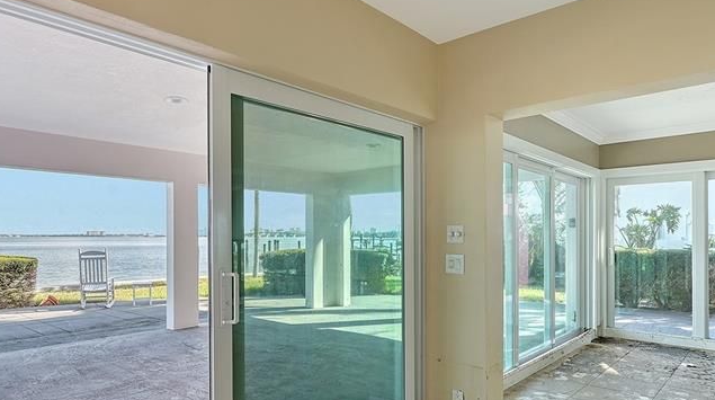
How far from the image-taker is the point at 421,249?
10.4 ft

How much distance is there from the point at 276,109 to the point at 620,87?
179cm

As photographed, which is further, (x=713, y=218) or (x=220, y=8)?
(x=713, y=218)

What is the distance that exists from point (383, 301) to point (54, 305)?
9.12 m

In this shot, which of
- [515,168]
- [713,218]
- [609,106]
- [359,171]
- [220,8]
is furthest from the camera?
[713,218]

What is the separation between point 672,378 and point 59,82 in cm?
613

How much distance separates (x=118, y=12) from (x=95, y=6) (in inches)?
3.1

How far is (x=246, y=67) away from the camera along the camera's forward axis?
202 cm

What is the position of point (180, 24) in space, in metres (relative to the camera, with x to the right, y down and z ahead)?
(-0.69, -0.68, 1.68)

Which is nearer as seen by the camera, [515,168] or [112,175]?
[515,168]

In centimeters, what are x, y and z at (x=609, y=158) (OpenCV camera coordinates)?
(326, -52, 653)

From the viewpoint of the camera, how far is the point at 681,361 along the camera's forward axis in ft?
17.3

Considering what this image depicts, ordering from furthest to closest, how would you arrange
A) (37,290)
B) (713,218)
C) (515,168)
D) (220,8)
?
(37,290) > (713,218) > (515,168) > (220,8)

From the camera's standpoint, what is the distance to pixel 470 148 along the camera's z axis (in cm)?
305

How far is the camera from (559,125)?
17.2ft

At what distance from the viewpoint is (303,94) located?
7.79ft

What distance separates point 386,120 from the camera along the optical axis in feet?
9.72

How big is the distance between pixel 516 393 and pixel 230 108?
347 centimetres

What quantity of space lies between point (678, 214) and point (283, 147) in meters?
5.77

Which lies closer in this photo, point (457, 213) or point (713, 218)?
point (457, 213)

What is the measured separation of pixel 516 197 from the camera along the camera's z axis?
421 cm

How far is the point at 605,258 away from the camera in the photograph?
21.2ft

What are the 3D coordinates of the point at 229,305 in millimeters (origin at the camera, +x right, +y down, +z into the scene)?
(-585, 475, 1886)
